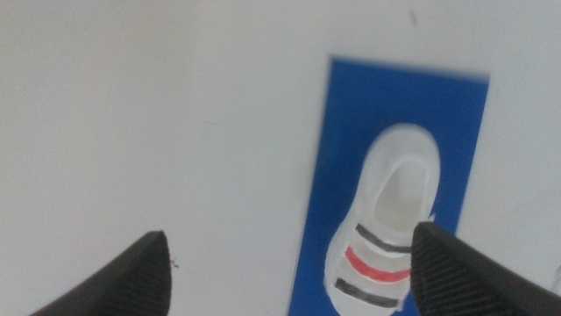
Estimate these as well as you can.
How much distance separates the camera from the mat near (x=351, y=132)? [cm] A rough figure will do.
27 centimetres.

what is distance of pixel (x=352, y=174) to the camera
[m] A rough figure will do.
0.27 metres.

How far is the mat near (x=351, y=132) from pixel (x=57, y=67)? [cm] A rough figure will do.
23 centimetres.

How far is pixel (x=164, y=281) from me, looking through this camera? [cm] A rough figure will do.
11 centimetres.

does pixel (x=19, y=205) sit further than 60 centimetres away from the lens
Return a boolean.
False

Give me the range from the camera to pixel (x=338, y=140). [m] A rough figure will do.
0.27 metres.

